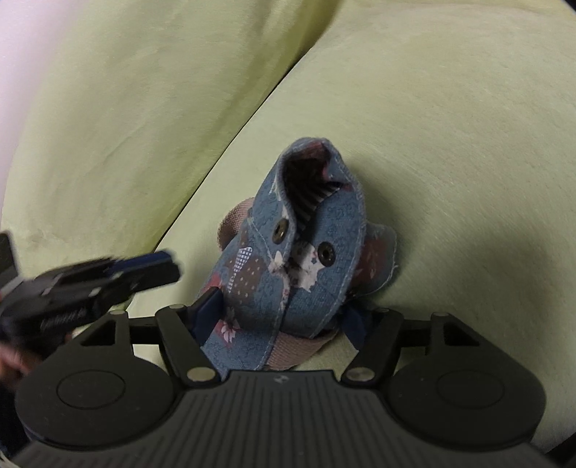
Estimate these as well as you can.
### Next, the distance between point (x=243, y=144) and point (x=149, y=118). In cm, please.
18.9 cm.

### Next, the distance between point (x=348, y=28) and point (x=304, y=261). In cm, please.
43.7 cm.

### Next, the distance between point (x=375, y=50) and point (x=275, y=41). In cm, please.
21.8 cm.

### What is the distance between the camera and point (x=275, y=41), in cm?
39.8 cm.

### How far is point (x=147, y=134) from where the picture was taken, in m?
0.431 m.

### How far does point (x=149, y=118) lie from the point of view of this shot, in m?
0.416 m.

